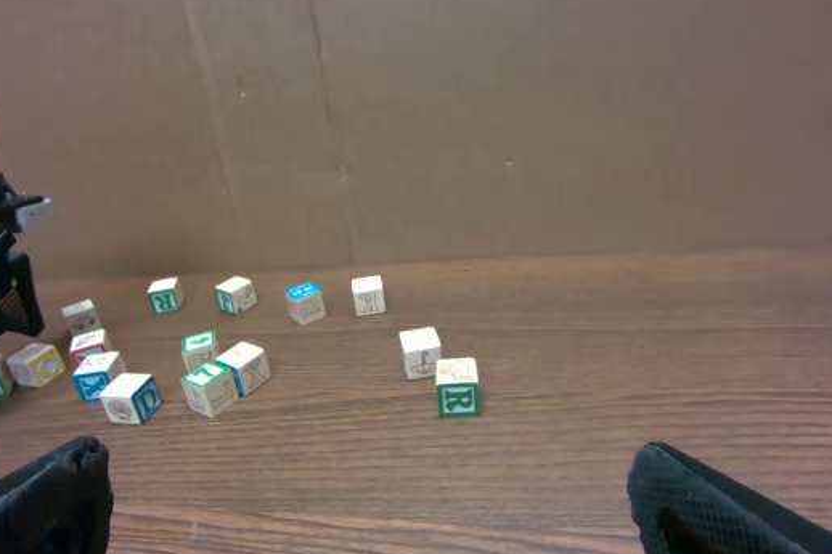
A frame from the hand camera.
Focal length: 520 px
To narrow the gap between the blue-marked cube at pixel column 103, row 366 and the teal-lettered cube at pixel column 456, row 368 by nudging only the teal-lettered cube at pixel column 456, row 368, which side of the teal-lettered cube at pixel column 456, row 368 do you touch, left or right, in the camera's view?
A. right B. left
A.
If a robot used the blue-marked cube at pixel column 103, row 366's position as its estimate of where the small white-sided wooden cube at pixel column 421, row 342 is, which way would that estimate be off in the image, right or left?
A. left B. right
A.
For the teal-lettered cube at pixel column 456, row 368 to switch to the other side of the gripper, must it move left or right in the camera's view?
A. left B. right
A.
